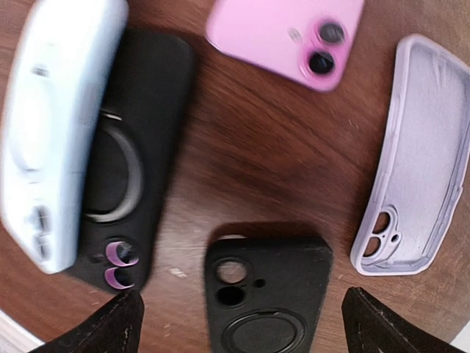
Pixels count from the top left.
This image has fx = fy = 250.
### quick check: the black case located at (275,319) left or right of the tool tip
right

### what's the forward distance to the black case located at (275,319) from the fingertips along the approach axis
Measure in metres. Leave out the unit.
0.028

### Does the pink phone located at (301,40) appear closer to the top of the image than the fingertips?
yes

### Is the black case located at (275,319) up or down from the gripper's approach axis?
down

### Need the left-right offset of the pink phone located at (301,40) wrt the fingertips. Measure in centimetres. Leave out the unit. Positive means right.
2.9

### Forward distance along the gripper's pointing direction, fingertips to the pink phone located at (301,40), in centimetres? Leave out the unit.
6.4

